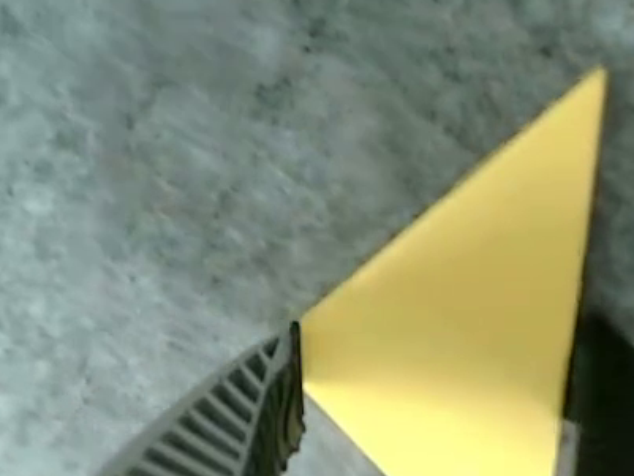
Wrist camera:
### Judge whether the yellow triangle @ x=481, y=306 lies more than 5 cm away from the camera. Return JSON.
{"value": true}

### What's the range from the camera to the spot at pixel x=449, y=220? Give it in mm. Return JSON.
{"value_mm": 102}

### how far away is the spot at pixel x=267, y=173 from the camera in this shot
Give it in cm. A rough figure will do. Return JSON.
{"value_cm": 11}

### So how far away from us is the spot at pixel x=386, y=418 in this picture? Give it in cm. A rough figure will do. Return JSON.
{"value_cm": 11}

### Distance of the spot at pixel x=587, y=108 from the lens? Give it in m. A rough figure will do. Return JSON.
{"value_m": 0.09}

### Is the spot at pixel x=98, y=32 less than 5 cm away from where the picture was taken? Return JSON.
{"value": false}

